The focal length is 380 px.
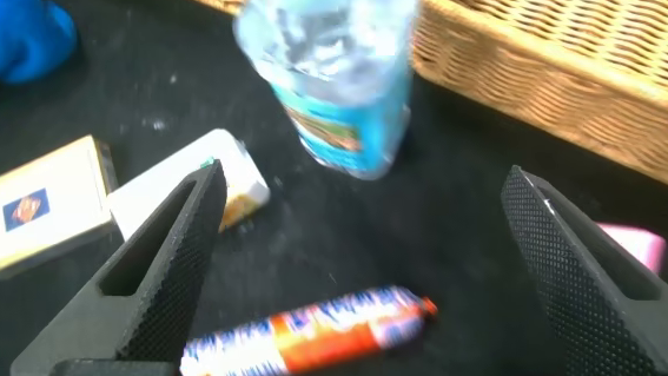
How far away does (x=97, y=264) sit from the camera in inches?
9.85

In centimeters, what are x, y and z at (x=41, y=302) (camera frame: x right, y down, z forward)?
(-19.2, 7.5, 24.9)

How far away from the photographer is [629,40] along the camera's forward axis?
0.232 m

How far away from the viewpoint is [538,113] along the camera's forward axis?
0.216 m

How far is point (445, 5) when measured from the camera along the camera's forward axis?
18.6 cm

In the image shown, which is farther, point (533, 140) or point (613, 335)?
point (533, 140)

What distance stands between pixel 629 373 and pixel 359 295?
16.2cm

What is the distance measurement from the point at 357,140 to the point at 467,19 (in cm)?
7.9

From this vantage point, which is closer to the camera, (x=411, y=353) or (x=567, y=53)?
(x=567, y=53)

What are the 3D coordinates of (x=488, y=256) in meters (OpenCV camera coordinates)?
(0.089, 0.040, 0.219)

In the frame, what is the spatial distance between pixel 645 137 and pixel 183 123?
274mm

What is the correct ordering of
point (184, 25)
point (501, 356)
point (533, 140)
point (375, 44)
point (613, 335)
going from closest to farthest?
1. point (613, 335)
2. point (375, 44)
3. point (501, 356)
4. point (533, 140)
5. point (184, 25)

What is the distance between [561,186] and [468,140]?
0.195ft

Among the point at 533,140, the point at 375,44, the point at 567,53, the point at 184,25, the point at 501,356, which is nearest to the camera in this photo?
the point at 375,44

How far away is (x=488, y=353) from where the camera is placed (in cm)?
20.7

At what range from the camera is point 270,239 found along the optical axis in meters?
0.240

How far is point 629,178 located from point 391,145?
13.9cm

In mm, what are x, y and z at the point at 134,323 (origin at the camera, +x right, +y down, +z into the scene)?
(-38, 26, 72)

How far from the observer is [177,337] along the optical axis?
0.089 m

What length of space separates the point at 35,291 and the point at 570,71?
0.338 meters

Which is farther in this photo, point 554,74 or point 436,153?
point 436,153

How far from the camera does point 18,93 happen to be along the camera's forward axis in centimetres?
29.3

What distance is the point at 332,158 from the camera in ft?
0.702
